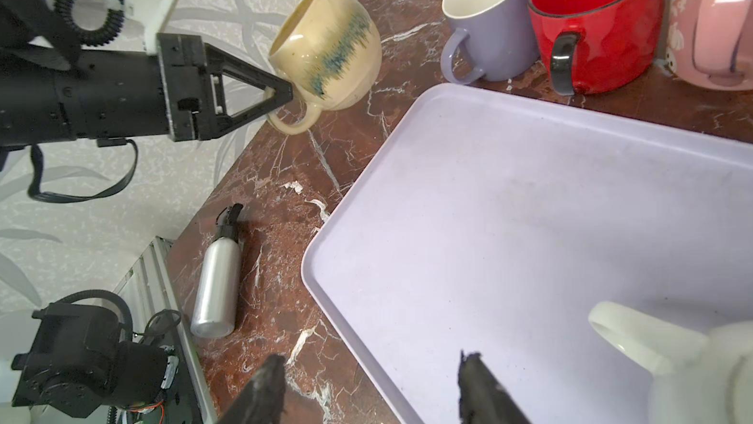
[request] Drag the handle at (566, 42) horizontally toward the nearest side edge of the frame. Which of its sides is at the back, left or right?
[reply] Left
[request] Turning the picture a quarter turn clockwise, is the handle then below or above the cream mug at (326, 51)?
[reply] Below
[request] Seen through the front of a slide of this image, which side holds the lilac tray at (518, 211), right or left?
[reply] Right
